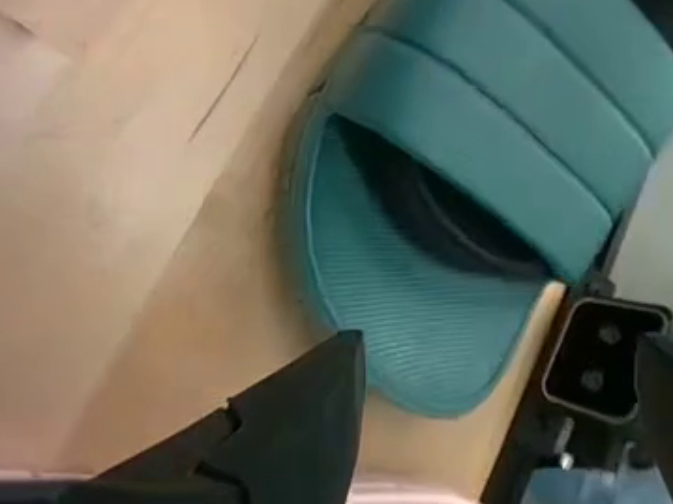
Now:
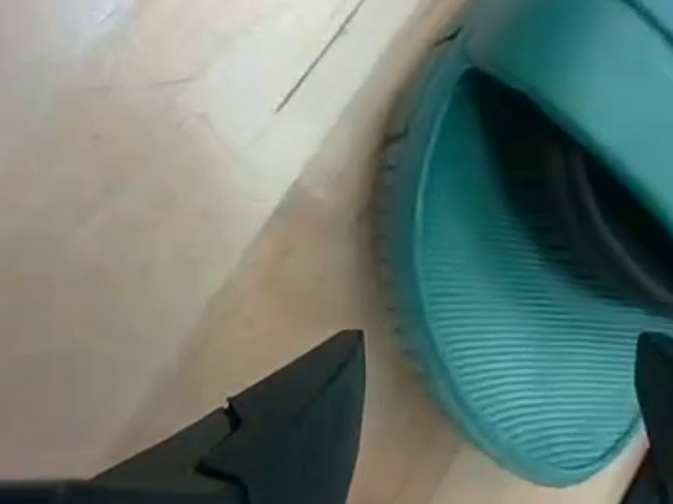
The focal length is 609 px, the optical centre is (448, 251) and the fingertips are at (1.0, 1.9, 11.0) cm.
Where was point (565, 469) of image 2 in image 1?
[455, 403]
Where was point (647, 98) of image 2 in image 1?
[462, 124]
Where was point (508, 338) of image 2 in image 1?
[392, 304]
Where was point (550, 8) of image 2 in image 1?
[386, 66]
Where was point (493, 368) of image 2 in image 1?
[384, 327]
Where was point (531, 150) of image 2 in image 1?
[389, 167]
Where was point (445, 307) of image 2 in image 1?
[337, 281]
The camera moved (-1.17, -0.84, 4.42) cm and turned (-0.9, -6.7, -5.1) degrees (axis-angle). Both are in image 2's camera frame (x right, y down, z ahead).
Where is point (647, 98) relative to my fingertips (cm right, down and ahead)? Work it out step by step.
In image 1: (462, 124)
Lens distortion: small
With the camera's turn undone = (462, 124) rotated by (0.9, 6.7, 5.1) degrees = (546, 118)
Parallax in x = 546 − 647 = -101 px
Pixels from centre = 546 − 448 = 98 px
Depth = (focal length × move right − pixels from centre × move ahead) / parallax = (609 × (-1.17) − 98 × 4.42) / (-101) = (-712.53 − 433.16) / (-101) = -1145.69 / (-101) = 11.3 cm
Right of the camera = (x − centre x) × depth / focal length = (647 − 448) × 11.3 / 609 = 3.7 cm
Down from the camera = (y − centre y) × depth / focal length = (98 − 251) × 11.3 / 609 = -2.8 cm
Offset = (right, down, depth) − fingertips = (3.7, -2.8, 11.3) − (1.0, 1.9, 11.0) = (2.7, -4.7, 0.3) cm
Is that point where the fingertips would close? no
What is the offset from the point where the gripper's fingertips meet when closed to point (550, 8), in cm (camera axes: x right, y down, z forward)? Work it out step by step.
In image 1: (386, 66)
Lens distortion: small
With the camera's turn undone = (386, 66) rotated by (0.9, 6.7, 5.1) degrees = (474, 55)
Parallax in x = 474 − 550 = -76 px
Pixels from centre = 474 − 448 = 26 px
Depth = (focal length × move right − pixels from centre × move ahead) / parallax = (609 × (-1.17) − 26 × 4.42) / (-76) = (-712.53 − 114.92) / (-76) = -827.45 / (-76) = 10.9 cm
Right of the camera = (x − centre x) × depth / focal length = (550 − 448) × 10.9 / 609 = 1.8 cm
Down from the camera = (y − centre y) × depth / focal length = (8 − 251) × 10.9 / 609 = -4.3 cm
Offset = (right, down, depth) − fingertips = (1.8, -4.3, 10.9) − (1.0, 1.9, 11.0) = (0.8, -6.2, -0.1) cm
Is that point where the fingertips would close? no
